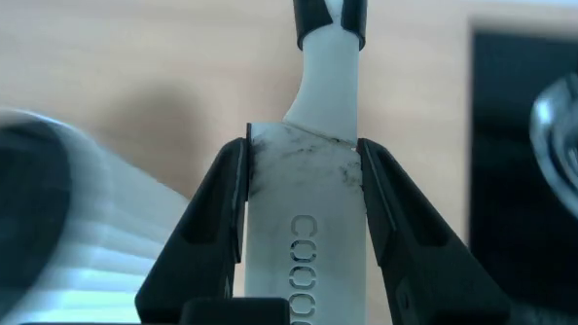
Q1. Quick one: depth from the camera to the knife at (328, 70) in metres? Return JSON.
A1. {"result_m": 0.130}

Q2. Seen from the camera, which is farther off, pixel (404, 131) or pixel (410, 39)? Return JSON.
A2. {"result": "pixel (410, 39)"}

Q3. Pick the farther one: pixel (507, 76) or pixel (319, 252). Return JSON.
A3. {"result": "pixel (507, 76)"}

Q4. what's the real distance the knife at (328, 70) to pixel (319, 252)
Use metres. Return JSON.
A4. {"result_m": 0.072}

